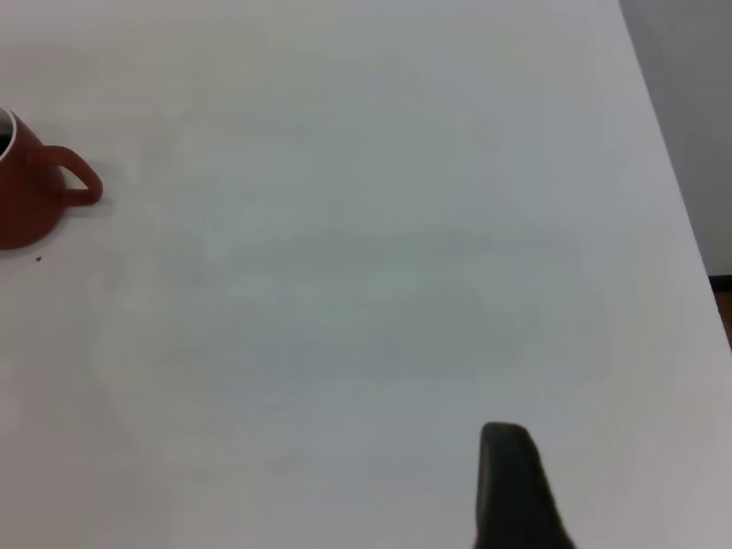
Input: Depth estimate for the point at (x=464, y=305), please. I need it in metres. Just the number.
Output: 0.539
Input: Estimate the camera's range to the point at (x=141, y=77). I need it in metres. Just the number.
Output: 0.654
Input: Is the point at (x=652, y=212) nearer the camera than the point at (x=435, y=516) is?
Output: nope
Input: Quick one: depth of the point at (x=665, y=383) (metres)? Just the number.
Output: 0.509
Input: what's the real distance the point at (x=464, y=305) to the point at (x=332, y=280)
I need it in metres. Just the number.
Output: 0.105
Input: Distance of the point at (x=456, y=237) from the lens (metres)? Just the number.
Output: 0.570
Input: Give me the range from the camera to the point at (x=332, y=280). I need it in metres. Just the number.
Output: 0.548
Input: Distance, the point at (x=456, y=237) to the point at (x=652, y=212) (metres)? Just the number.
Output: 0.166
